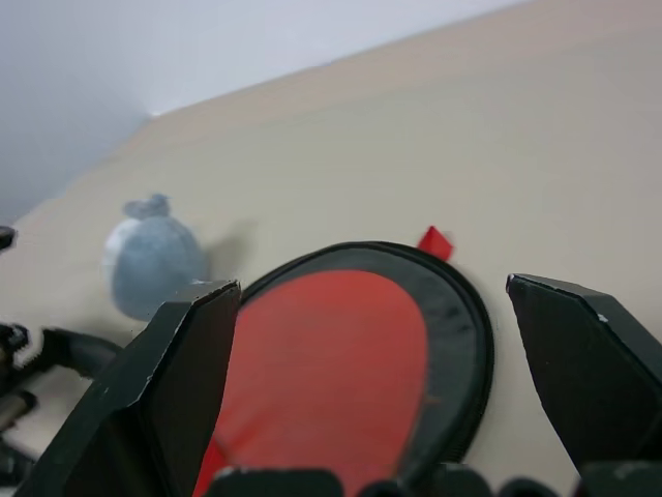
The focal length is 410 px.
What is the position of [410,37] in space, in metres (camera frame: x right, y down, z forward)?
(0.119, -0.295, 0.568)

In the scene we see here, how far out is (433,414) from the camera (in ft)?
0.553

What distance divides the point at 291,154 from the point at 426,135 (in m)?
0.150

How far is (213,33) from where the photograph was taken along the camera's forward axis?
0.720m

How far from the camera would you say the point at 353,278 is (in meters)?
0.247

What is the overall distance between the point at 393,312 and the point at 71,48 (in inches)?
38.46

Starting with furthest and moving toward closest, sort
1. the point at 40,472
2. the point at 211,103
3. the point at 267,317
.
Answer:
the point at 211,103 > the point at 267,317 > the point at 40,472

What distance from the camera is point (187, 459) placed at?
69mm

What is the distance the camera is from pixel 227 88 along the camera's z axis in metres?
0.785

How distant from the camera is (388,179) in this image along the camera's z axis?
32.7cm

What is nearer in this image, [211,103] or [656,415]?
[656,415]

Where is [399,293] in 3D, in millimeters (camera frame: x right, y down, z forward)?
(41, 25, 224)

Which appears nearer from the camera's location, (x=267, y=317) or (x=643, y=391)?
(x=643, y=391)

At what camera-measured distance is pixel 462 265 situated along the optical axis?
23.3 cm

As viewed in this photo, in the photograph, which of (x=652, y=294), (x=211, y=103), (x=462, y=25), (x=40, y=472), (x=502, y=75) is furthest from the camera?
(x=211, y=103)

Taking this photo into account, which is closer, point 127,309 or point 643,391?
point 643,391

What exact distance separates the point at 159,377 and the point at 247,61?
0.773 metres

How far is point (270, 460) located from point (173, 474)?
134 millimetres

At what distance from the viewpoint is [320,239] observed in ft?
0.998

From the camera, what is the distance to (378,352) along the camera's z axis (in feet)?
0.667

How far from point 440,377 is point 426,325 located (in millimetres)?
30

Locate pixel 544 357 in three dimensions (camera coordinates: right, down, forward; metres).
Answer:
(0.047, 0.023, 0.086)

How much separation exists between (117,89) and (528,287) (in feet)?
3.347
